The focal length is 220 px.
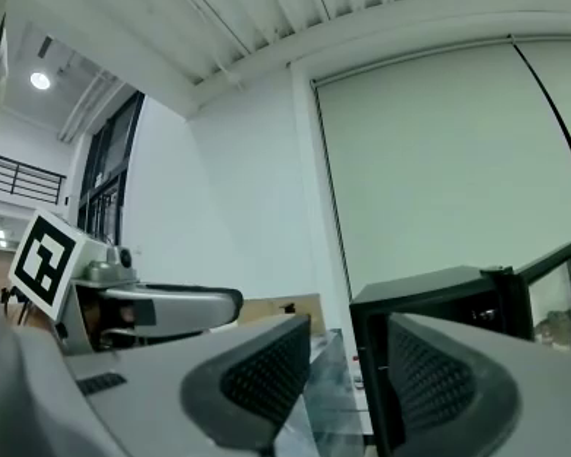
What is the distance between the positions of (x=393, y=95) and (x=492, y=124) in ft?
2.367

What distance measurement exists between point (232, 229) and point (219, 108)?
1102 millimetres

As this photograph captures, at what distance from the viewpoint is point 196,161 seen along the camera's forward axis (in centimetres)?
186.3

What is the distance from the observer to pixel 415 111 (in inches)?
45.62

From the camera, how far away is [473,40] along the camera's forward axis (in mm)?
898

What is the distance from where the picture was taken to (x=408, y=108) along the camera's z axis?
3.890 ft

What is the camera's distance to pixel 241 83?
1690 millimetres

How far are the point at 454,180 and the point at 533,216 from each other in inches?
21.73

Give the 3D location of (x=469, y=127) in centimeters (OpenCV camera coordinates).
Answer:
(113.0, -63.5, 97.2)

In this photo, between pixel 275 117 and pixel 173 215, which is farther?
pixel 173 215

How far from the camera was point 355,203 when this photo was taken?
132.6 centimetres

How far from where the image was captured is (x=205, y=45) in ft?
4.943

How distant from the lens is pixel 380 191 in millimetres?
1252

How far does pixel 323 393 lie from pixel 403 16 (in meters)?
2.283

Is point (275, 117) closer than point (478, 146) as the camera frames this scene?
No

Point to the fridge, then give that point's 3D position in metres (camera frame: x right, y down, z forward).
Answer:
(444,297), at (0.337, 0.163, 0.392)

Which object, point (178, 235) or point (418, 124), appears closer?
point (418, 124)

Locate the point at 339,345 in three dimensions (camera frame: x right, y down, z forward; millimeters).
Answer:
(244, 593, 1029)
